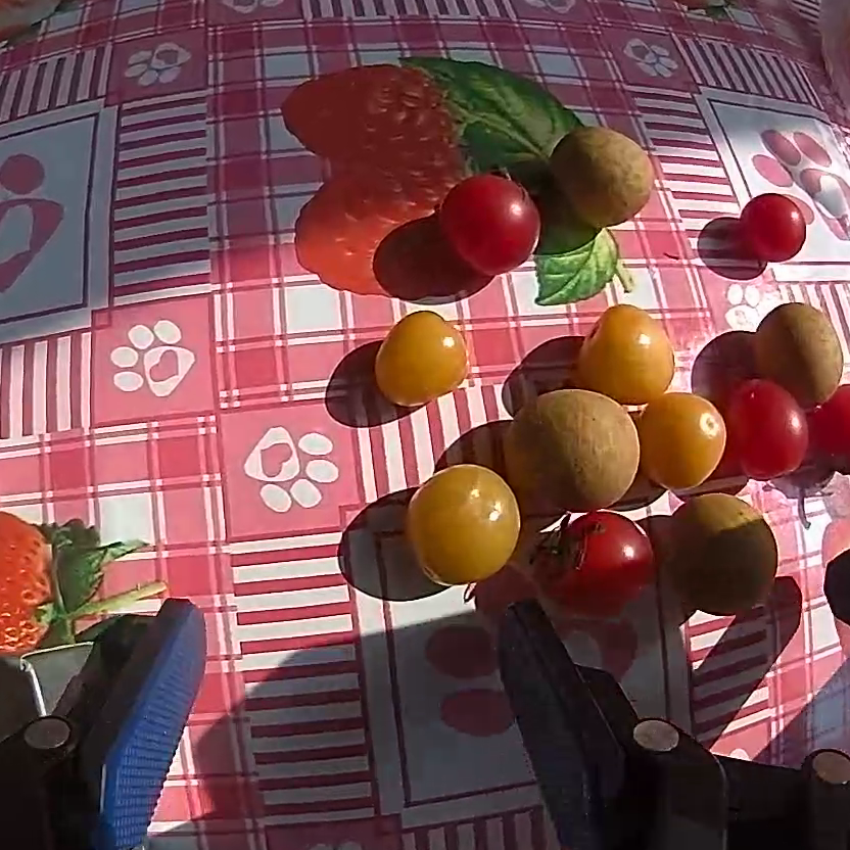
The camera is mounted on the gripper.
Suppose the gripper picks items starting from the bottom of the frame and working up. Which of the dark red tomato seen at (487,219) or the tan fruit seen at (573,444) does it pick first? the tan fruit
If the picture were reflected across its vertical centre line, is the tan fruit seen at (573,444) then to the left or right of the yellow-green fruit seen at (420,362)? left
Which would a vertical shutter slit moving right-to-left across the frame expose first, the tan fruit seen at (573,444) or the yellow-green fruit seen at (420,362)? the tan fruit
